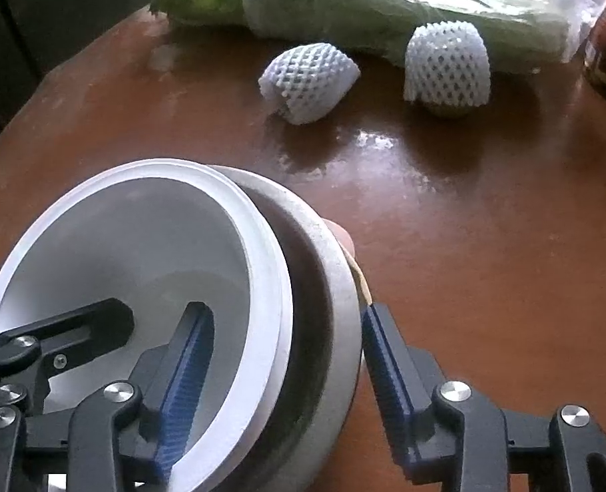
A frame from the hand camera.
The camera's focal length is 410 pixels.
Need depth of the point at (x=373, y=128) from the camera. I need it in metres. Its depth is about 0.277 m.
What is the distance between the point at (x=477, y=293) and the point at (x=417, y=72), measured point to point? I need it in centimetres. That's roughly 14.8 cm.
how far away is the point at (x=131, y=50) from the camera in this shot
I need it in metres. Somewhere near 0.387 m.
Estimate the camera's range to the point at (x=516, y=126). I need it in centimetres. Approximately 26.7 cm.
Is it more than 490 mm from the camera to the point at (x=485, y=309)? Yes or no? no
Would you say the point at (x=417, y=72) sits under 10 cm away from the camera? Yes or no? no
